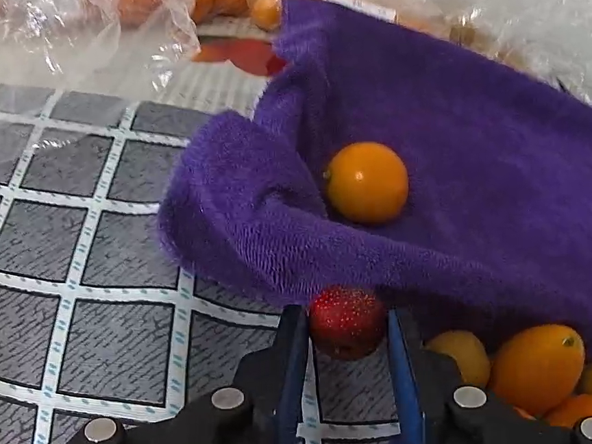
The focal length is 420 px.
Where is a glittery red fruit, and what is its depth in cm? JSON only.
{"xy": [348, 323], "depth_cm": 11.0}
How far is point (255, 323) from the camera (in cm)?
13.6
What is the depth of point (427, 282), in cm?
13.1
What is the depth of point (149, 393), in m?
0.10
